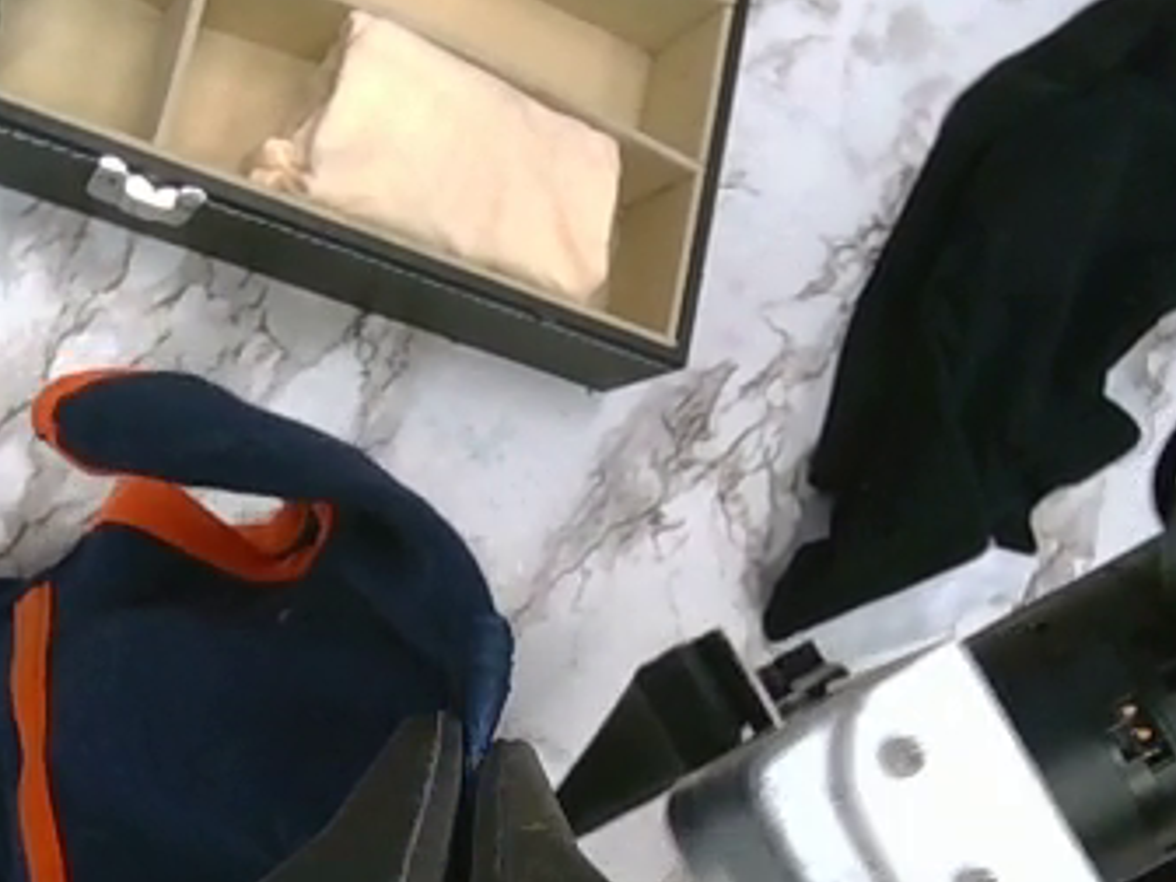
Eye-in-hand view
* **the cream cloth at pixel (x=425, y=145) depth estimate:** 38.4 cm.
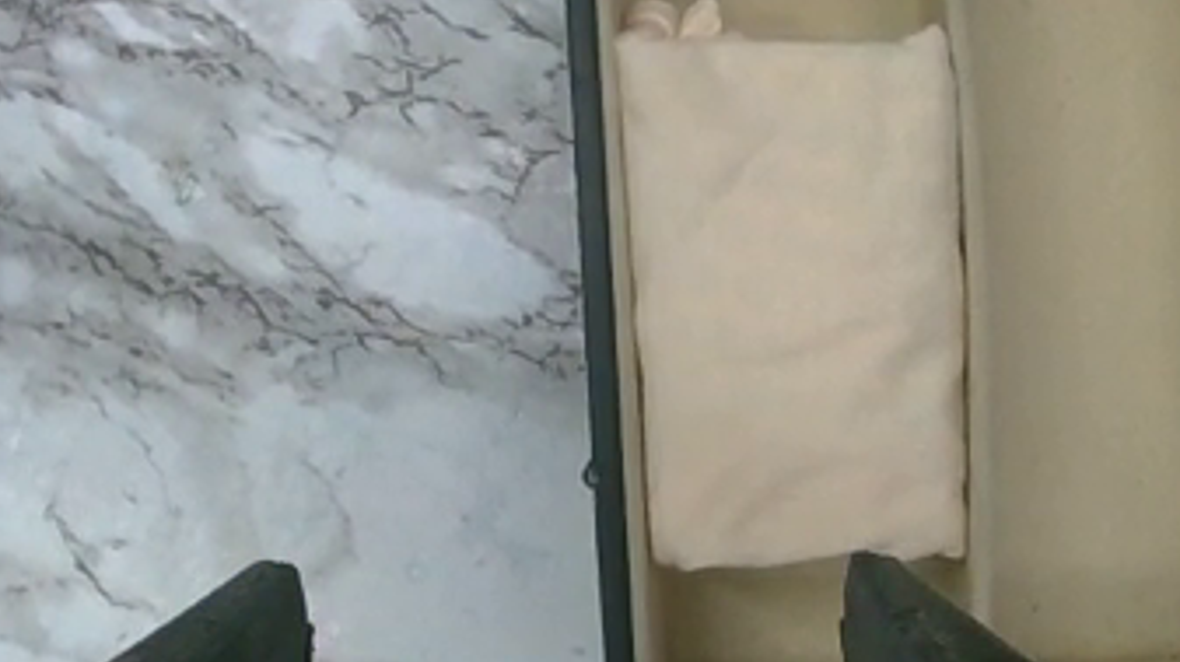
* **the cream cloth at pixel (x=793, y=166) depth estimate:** 23.9 cm.
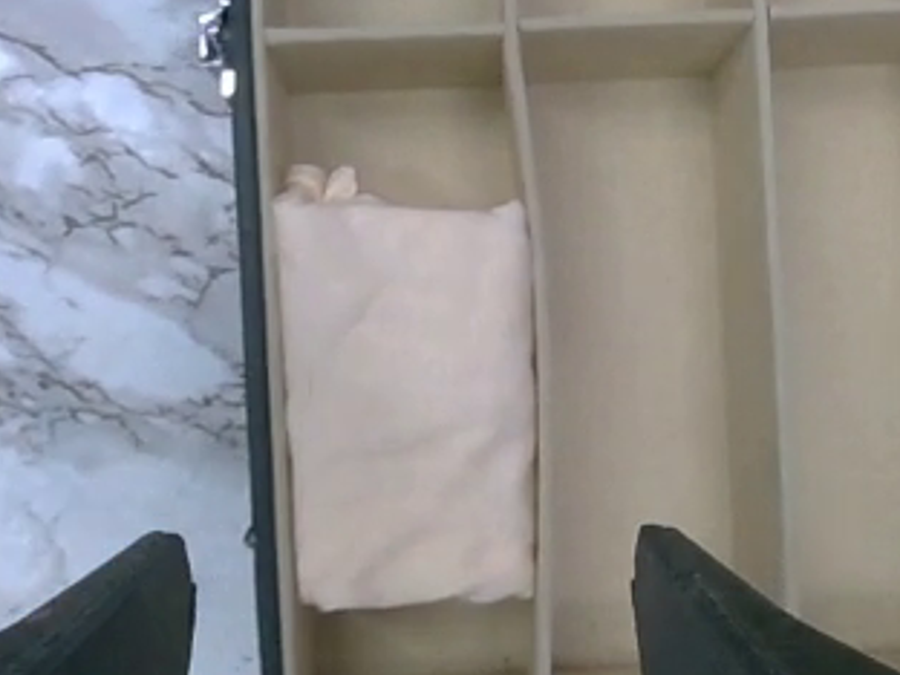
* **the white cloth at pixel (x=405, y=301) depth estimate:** 25.9 cm.
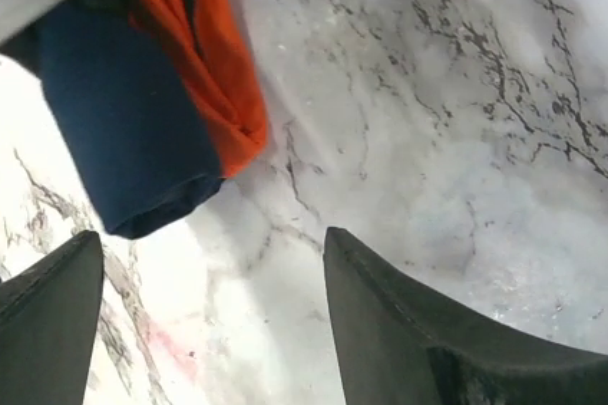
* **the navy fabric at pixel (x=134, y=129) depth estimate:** 15.7 cm.
